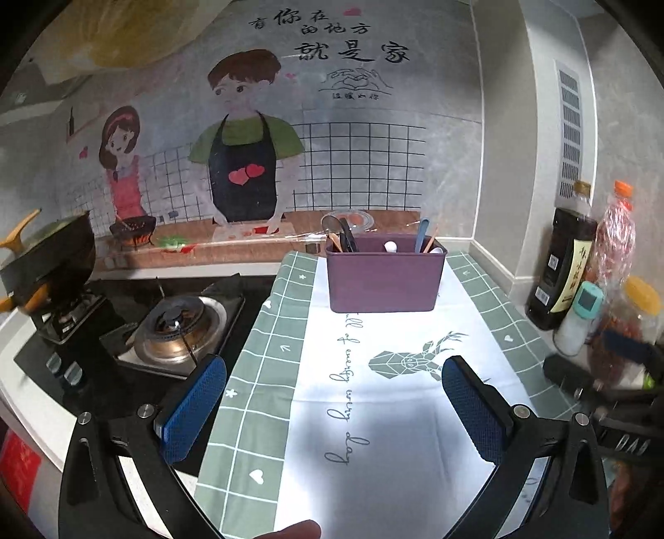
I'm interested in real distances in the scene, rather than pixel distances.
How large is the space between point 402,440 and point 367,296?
0.231m

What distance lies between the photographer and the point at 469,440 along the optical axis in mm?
208

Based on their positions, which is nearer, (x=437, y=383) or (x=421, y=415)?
(x=421, y=415)

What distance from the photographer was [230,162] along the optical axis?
0.495 meters

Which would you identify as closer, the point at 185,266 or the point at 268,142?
the point at 268,142

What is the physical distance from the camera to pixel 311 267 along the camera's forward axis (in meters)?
0.546

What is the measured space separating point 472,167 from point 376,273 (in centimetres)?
37.1

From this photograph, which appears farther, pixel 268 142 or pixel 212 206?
pixel 212 206

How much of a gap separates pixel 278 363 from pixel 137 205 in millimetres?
610

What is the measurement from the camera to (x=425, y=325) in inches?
15.22

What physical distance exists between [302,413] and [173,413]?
0.221 m

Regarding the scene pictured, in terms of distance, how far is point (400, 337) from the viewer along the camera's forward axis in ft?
1.209

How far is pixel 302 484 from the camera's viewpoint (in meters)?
0.184

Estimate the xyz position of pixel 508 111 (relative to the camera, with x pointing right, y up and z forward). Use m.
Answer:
(0.341, 0.330, 0.326)

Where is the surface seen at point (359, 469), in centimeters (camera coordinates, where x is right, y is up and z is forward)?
(2.5, -18.5, 19.8)

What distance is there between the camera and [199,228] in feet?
1.882

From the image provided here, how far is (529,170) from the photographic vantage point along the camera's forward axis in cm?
31.7

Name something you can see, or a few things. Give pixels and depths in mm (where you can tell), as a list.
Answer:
- gas stove (179, 328): 341 mm
- purple utensil holder (384, 276): 386 mm
- dark pan (46, 257)
